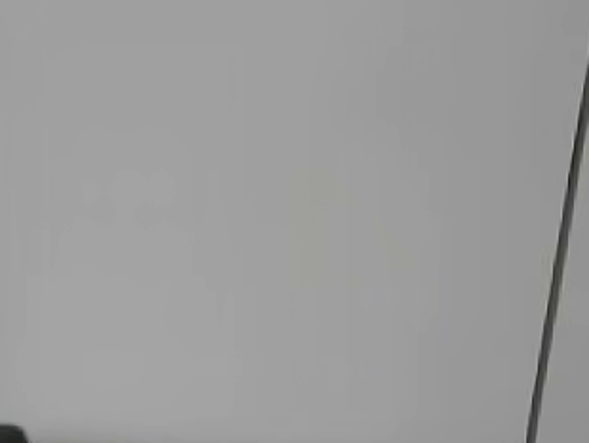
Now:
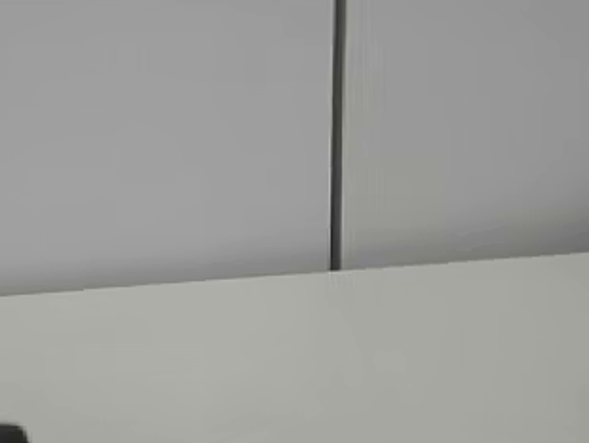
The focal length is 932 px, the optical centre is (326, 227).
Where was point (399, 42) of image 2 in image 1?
out of view
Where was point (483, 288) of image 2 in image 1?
out of view
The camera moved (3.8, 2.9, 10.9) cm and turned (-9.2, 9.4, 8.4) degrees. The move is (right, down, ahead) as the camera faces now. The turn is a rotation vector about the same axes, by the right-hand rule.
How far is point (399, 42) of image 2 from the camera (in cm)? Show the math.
In image 1: out of view, so can't triangulate
Depth by eye ~ 52.7 cm
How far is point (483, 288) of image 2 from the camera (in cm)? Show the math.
In image 1: out of view, so can't triangulate
Depth by eye ~ 55.0 cm
